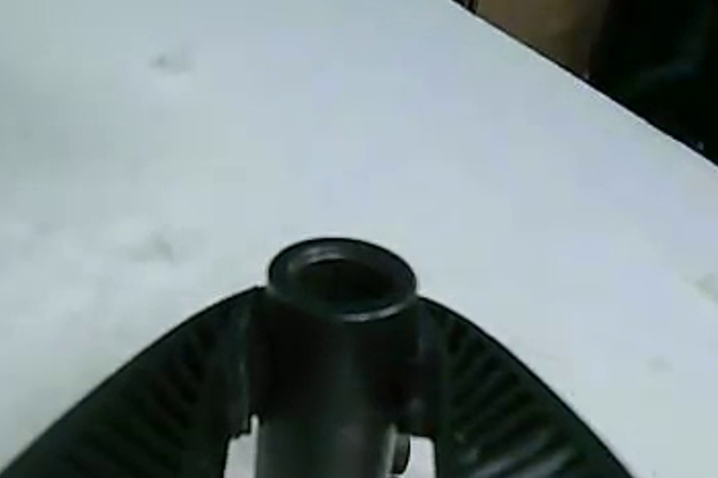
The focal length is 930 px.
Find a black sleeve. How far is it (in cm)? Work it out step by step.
Pixel: (337, 386)
Edge pixels: (251, 386), (417, 386)
Span in the image = 417 − 251 = 166 px
Physical span ≈ 2.2 cm
Depth = focal length × physical span / span in the image = 930 × 2.2 / 166 = 12.3 cm
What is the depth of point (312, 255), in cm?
13.0
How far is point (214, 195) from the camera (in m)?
0.35
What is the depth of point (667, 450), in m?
0.30
